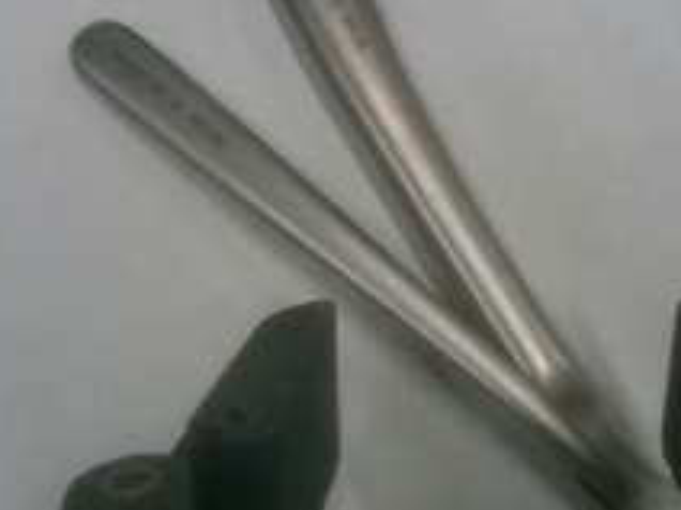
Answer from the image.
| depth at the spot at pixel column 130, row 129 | 14 cm. |
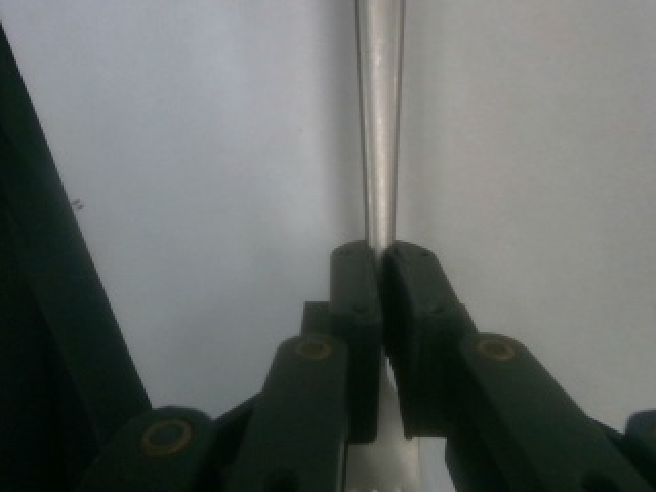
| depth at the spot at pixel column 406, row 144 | 12 cm. |
